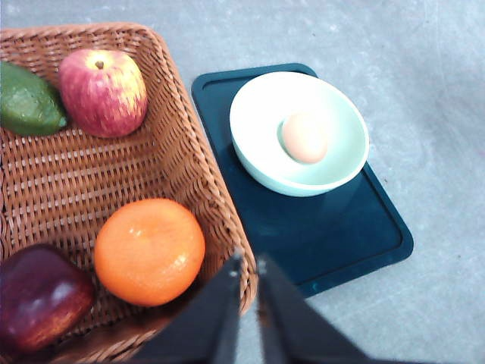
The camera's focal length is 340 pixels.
Query: Turning the picture 90 degrees anticlockwise into portrait, which half would hold the red-yellow apple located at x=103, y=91, the top or bottom?
(A) bottom
(B) top
Result: (A) bottom
Query: If a camera's view just spans the red-yellow apple, would the bowl located at x=275, y=95 at that same distance fit inside it too?
(A) no
(B) yes
Result: (A) no
